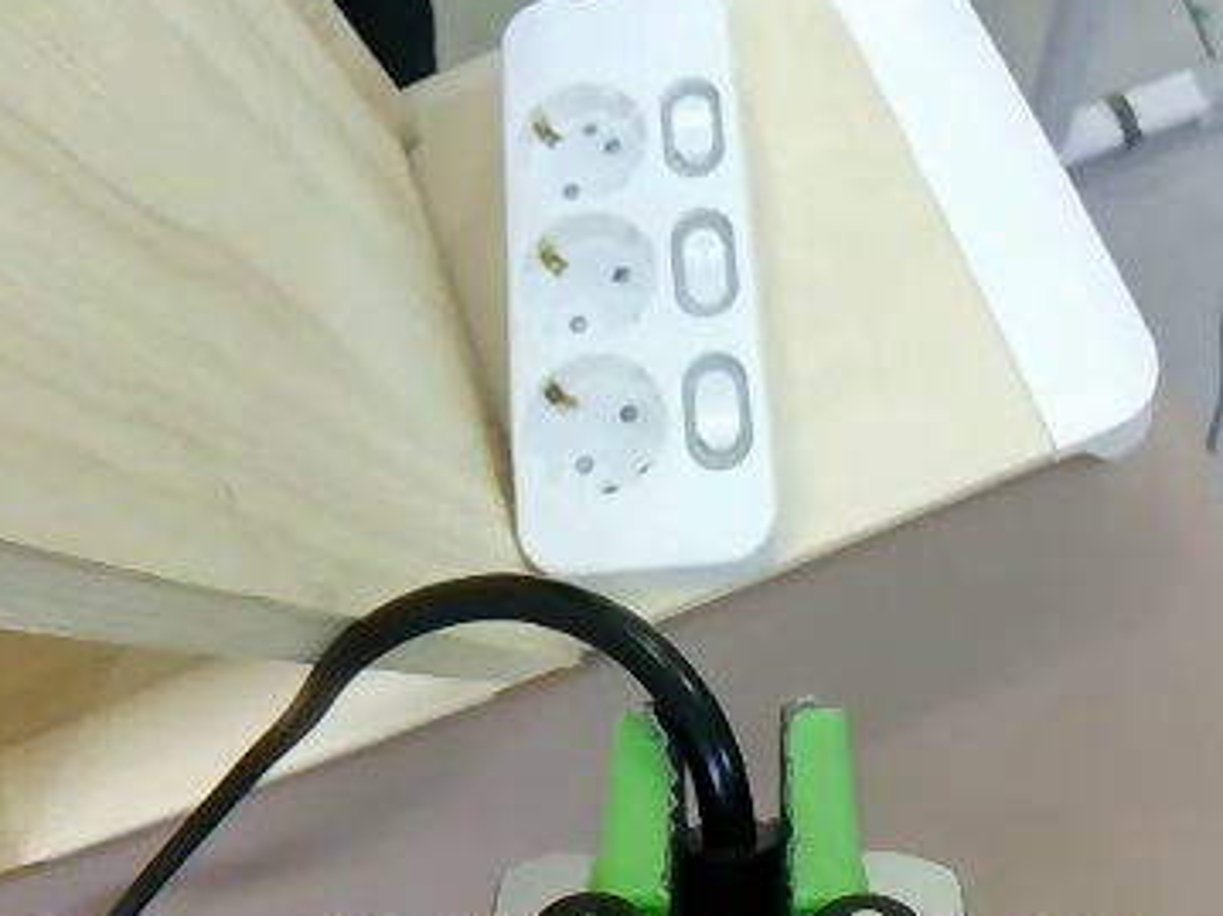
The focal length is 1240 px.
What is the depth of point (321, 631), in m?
0.183
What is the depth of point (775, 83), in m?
0.387
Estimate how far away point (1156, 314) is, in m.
1.346
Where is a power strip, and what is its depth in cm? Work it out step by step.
Position in the image: (645, 440)
Endpoints: (513, 288), (758, 275)
Size in pixels = √((758 − 513)² + (288 − 275)²) = 245 px
True size ≈ 7.0 cm
Depth = focal length × true size / size in pixels = 1240 × 7.0 / 245 = 35.4 cm
